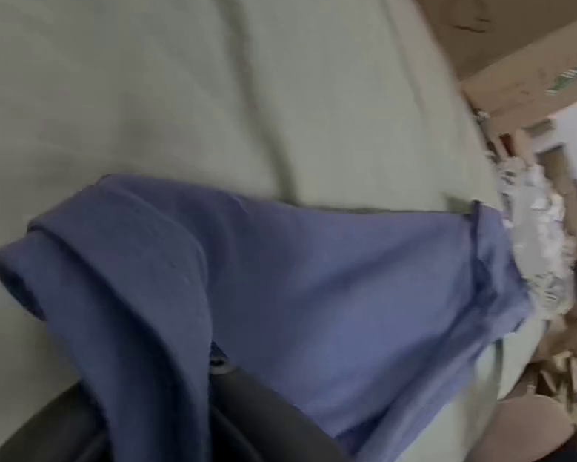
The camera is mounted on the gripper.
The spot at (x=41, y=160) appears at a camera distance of 4.9 in.
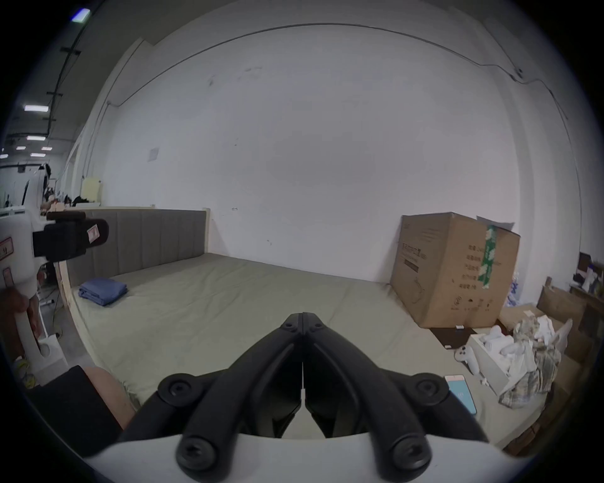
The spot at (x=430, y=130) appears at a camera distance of 38.4 in.
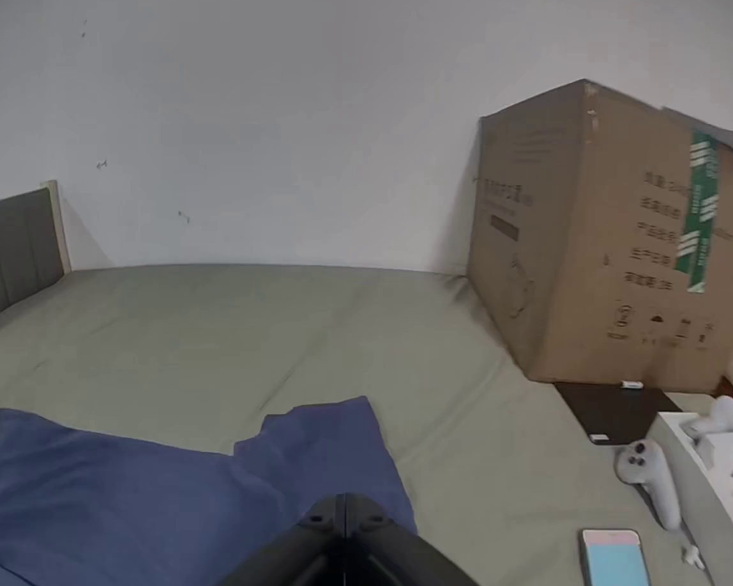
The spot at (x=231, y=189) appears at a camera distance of 42.5 in.
